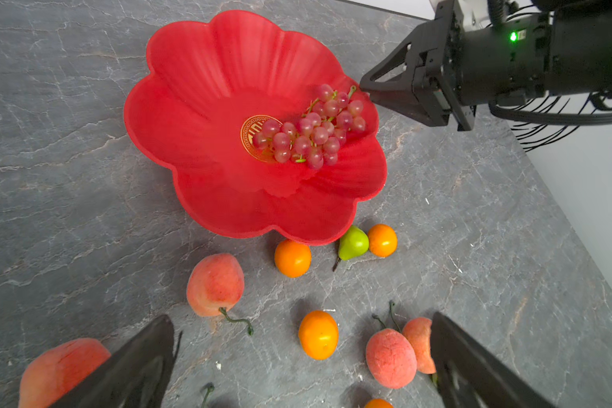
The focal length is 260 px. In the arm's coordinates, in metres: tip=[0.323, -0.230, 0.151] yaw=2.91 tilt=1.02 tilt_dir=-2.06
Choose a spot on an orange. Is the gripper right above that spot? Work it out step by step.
Orange: pixel (318, 334)
Spot straight below the gripper: (229, 331)
Offset right in the image ≈ 0.064 m
Offset up in the image ≈ -0.002 m
Image right, in the arm's axes = (cos(yaw), sin(yaw)) = (cos(2.91), sin(2.91)) = (-0.973, 0.230)
Image up, in the arm's axes = (-sin(yaw), cos(yaw)) = (-0.230, -0.973)
Move = offset right * image right + offset up * image up = 0.064 * (-0.973, 0.230) + (-0.002) * (-0.230, -0.973) = (-0.062, 0.017) m
Target = tip + move = (0.323, -0.230) + (-0.062, 0.017) = (0.261, -0.213) m
Length of the move = sqrt((-0.062)^2 + 0.017^2) = 0.064 m
Lined up (within 0.02 m)? 0.064 >= 0.02, so no
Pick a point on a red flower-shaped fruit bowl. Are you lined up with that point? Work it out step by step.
Red flower-shaped fruit bowl: pixel (214, 78)
Spot straight below the gripper: (229, 331)
Offset right in the image ≈ -0.048 m
Offset up in the image ≈ 0.228 m
Image right, in the arm's axes = (cos(yaw), sin(yaw)) = (cos(2.91), sin(2.91)) = (-0.973, 0.230)
Image up, in the arm's axes = (-sin(yaw), cos(yaw)) = (-0.230, -0.973)
Move = offset right * image right + offset up * image up = -0.048 * (-0.973, 0.230) + 0.228 * (-0.230, -0.973) = (-0.006, -0.233) m
Target = tip + move = (0.323, -0.230) + (-0.006, -0.233) = (0.317, -0.463) m
Length of the move = sqrt((-0.006)^2 + (-0.233)^2) = 0.233 m
Lined up (within 0.02 m)? 0.233 >= 0.02, so no
